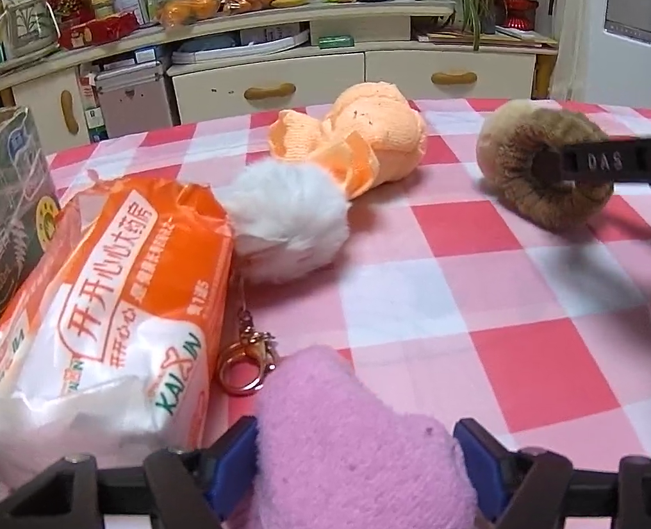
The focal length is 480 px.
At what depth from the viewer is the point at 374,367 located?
191 millimetres

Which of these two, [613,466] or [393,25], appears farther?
[393,25]

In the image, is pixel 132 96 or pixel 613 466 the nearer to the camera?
pixel 613 466

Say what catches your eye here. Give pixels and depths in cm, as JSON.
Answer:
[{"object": "orange tissue pack", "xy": [107, 316], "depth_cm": 13.9}, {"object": "TV cabinet", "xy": [300, 59], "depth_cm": 122.1}, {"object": "orange plush", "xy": [364, 143], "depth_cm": 24.3}, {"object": "pink soft cloth", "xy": [357, 483], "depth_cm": 10.6}]

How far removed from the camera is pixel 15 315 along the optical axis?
0.135 metres

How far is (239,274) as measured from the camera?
232 millimetres

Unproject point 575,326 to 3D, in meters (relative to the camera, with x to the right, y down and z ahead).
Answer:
(0.116, 0.027, 0.200)

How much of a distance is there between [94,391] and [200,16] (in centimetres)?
127.7

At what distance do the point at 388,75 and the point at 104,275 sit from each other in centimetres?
126.9

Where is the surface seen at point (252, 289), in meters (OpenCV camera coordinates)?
(-0.036, 0.012, 0.237)

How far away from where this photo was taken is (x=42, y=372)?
12.1 cm

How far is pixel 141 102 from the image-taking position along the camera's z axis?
4.039 ft

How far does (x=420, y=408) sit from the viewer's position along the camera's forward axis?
0.173 meters

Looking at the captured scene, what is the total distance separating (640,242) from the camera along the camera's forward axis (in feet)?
0.817

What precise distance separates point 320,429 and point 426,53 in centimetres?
132.0

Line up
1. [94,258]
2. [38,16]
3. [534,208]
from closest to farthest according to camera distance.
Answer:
[94,258], [534,208], [38,16]

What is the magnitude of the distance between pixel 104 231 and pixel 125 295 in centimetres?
3.5

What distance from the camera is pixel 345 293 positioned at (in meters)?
0.229
